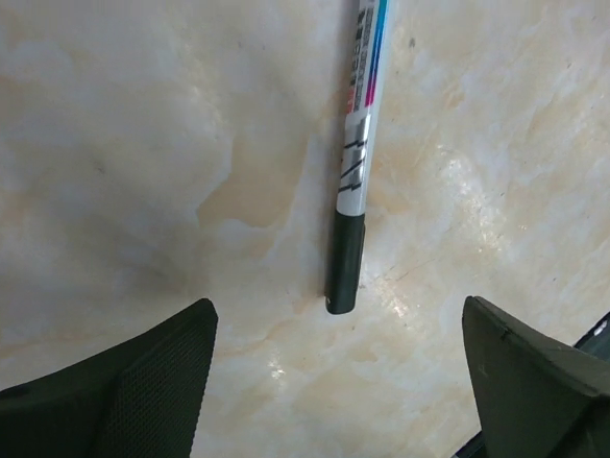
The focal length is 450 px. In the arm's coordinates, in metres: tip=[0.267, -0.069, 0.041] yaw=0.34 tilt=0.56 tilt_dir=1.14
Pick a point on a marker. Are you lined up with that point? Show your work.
Marker: pixel (367, 68)
Where the gripper would land: (310, 270)
Error right in the image: about 0.018 m
Error up in the image: about 0.072 m
Image right, in the arm's axes = (cos(yaw), sin(yaw)) = (cos(0.34), sin(0.34)) = (0.943, 0.333)
Image up, in the arm's axes = (-sin(yaw), cos(yaw)) = (-0.333, 0.943)
Move = error right * image right + error up * image up = 0.018 * (0.943, 0.333) + 0.072 * (-0.333, 0.943) = (-0.007, 0.074) m
Goal = tip + move = (0.267, -0.069) + (-0.007, 0.074) = (0.260, 0.005) m
Length of the move = sqrt((-0.007)^2 + 0.074^2) = 0.074 m
Lined up (within 0.02 m)? 0.074 >= 0.02, so no
